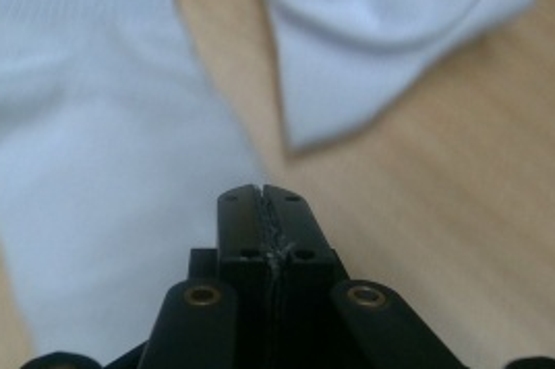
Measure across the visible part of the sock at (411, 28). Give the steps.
Physical span ≈ 7.9 cm
Edges: (279, 52), (523, 9)
Apparent span = √((523 − 279)² + (52 − 9)²) = 248 px
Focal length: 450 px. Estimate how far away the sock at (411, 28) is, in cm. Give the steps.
Depth = focal length × physical span / apparent span = 450 × 7.9 / 248 = 14.3 cm
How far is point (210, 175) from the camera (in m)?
0.139
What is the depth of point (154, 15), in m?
0.161
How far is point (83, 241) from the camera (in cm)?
13.4
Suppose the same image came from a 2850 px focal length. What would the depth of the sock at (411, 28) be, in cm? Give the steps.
Depth = focal length × physical span / apparent span = 2850 × 7.9 / 248 = 90.8 cm
